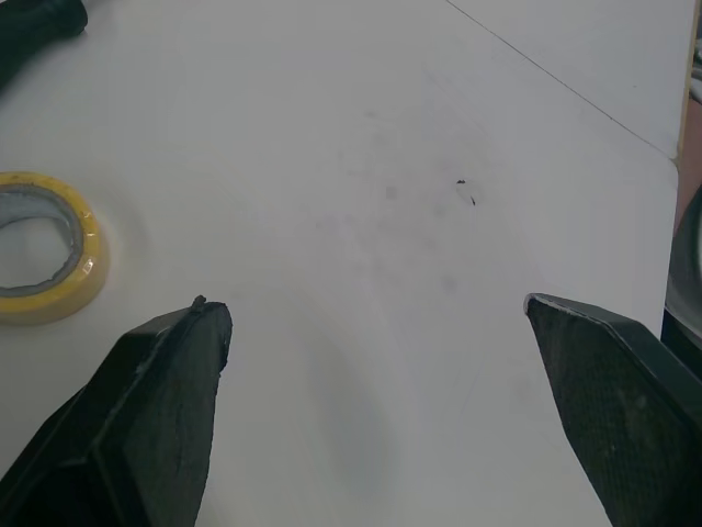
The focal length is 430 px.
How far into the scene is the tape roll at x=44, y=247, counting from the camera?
About 14.9 cm
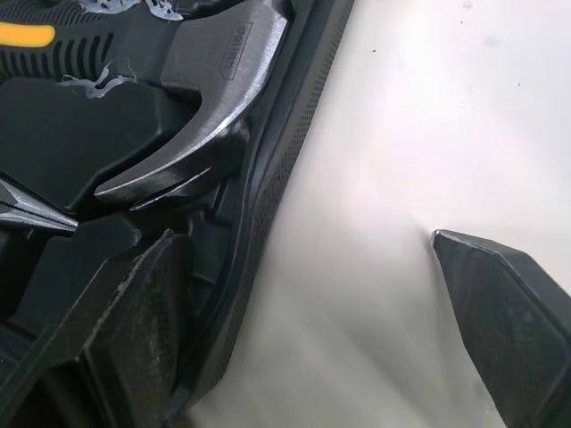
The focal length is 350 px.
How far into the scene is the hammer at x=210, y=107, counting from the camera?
About 9.5 cm
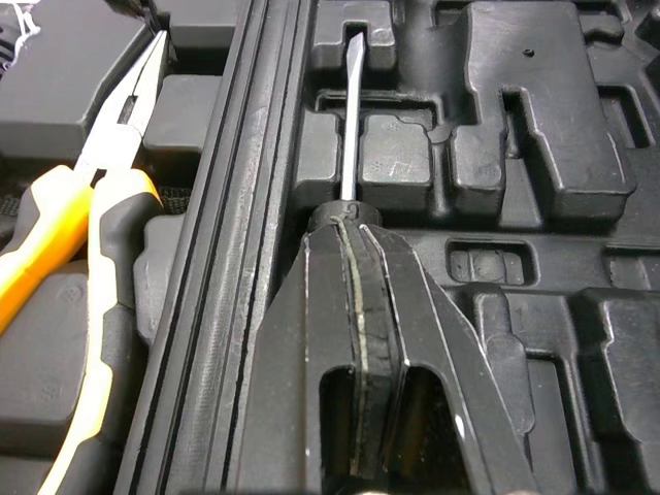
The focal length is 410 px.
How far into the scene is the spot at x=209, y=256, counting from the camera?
About 9.8 cm
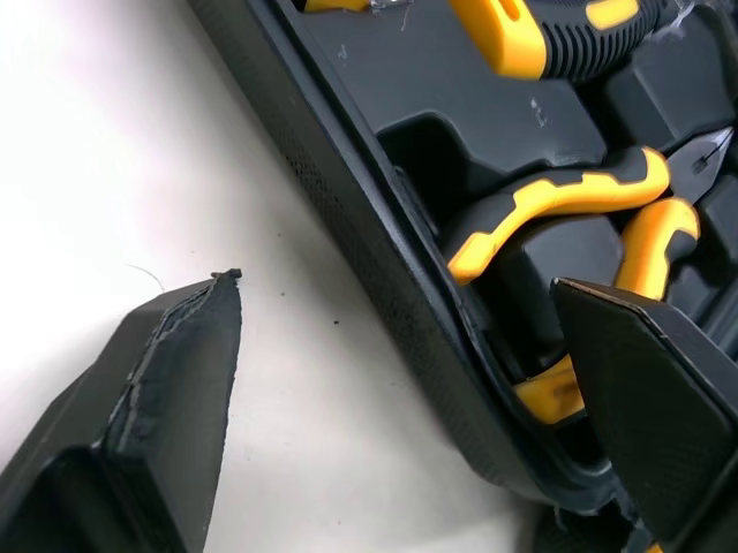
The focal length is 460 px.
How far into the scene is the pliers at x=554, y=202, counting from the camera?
About 11.1 cm
